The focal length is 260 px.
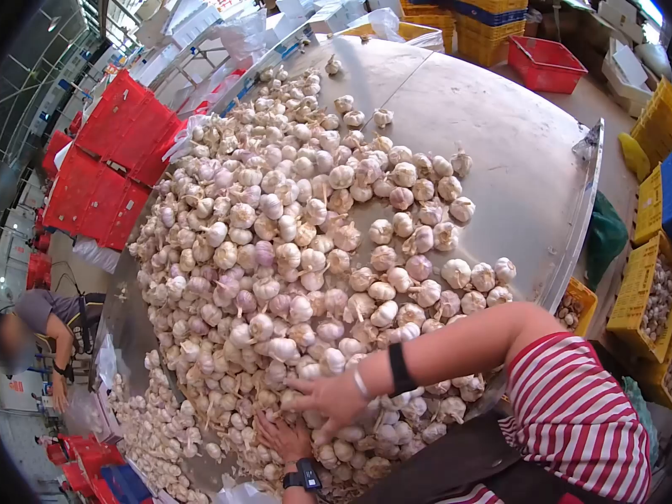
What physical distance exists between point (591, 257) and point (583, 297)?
35.0 centimetres

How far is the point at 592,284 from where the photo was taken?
872 mm

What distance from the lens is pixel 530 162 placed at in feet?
1.553

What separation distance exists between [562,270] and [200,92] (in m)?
2.733

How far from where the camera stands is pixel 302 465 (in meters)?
0.366

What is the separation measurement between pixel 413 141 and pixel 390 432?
65.4 cm

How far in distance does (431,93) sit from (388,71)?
7.11 inches

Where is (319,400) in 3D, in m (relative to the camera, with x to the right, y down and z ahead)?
(-0.024, 0.207, 0.316)

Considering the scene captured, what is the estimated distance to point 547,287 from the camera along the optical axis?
40.2 centimetres

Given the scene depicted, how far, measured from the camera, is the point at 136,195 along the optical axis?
163.1cm

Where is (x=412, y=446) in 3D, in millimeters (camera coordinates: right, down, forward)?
(148, 388, 386)

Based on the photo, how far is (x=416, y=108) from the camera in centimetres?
59.8

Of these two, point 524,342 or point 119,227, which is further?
point 119,227

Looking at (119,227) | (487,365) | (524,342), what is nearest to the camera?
(524,342)

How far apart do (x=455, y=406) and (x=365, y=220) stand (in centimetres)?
44.3

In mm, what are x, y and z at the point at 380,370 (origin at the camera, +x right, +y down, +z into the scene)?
(53, 145, 289)

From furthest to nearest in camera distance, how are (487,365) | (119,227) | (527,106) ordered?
(119,227) > (527,106) > (487,365)

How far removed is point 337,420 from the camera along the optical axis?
0.935 ft

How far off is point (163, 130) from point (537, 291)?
2209 mm

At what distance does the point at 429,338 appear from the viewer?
273mm

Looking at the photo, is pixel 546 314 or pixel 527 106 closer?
pixel 546 314

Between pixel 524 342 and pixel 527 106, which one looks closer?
pixel 524 342

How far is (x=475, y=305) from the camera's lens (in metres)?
0.428
